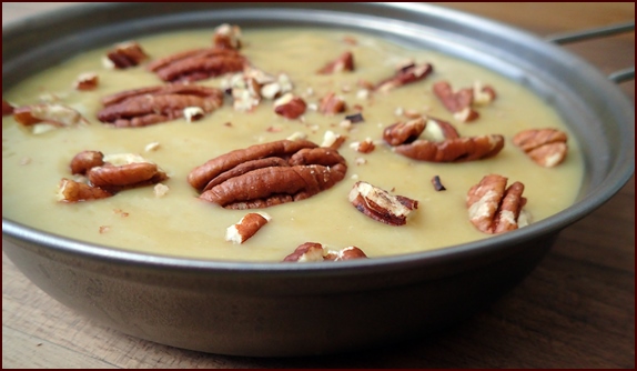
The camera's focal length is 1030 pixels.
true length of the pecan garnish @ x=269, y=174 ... 32 mm.
